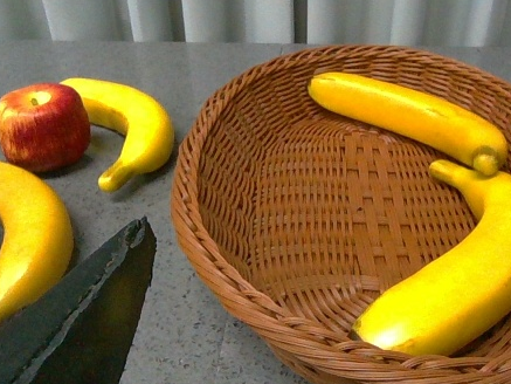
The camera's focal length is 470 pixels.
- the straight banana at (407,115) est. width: 4 centimeters
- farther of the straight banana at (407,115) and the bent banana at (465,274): The straight banana
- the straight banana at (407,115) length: 17 centimeters
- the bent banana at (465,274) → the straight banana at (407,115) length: 17 centimeters
